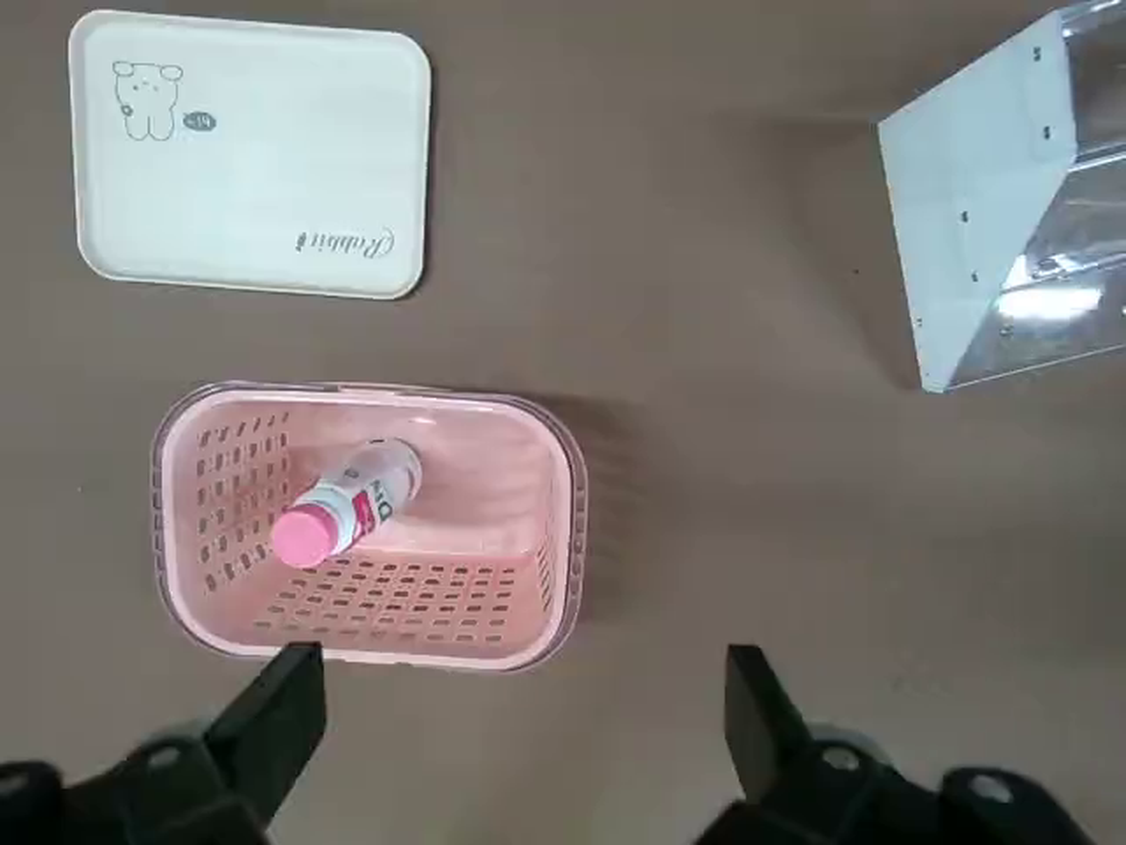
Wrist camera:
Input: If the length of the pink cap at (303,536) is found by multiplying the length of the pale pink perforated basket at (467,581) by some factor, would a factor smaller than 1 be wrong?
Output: no
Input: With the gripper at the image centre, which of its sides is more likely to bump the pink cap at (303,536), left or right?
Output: left
